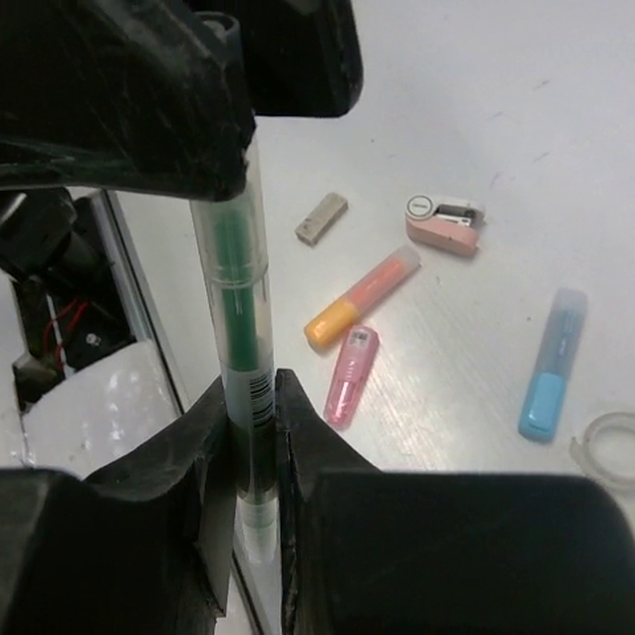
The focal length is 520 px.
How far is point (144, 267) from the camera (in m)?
0.53
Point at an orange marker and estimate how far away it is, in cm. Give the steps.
Position in the image: (344, 311)
Endpoints: (310, 342), (415, 251)
Apparent size = sqrt((415 - 310)^2 + (342 - 251)^2) = 139 px
True size ≈ 12.0 cm
Depth = focal length * true size / apparent size = 520 * 12.0 / 139 = 44.9 cm
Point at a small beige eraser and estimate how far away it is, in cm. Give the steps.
Position in the image: (334, 205)
Endpoints: (301, 241), (342, 195)
Apparent size = sqrt((342 - 301)^2 + (241 - 195)^2) = 62 px
True size ≈ 5.9 cm
Depth = focal length * true size / apparent size = 520 * 5.9 / 62 = 49.5 cm
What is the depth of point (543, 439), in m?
0.36
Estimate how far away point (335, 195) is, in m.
0.49
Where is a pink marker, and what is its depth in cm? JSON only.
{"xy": [356, 356], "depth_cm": 41.6}
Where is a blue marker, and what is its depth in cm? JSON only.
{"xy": [548, 386], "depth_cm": 36.7}
